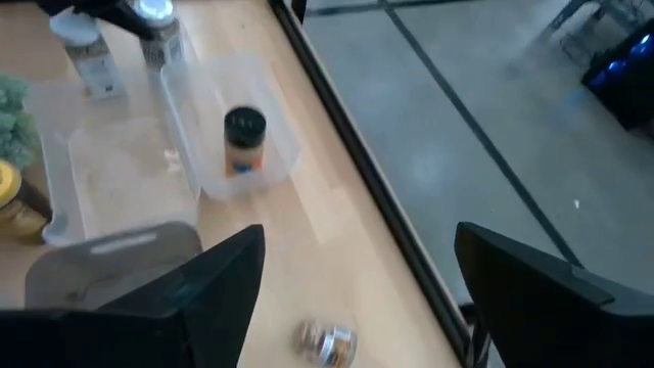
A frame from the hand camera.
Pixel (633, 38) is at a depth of 2.20 meters.
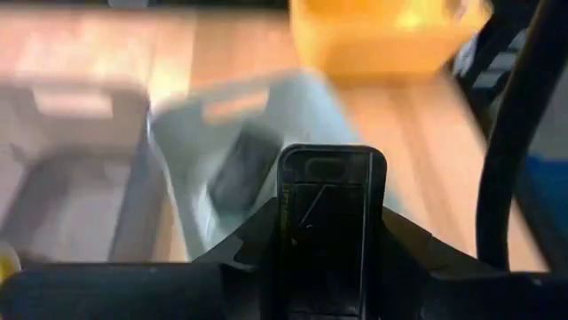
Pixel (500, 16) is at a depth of 0.44 meters.
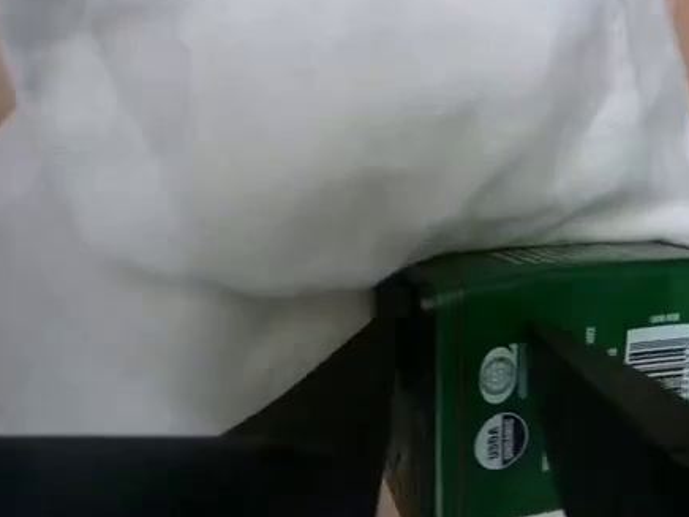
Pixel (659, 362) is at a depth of 0.11 meters.
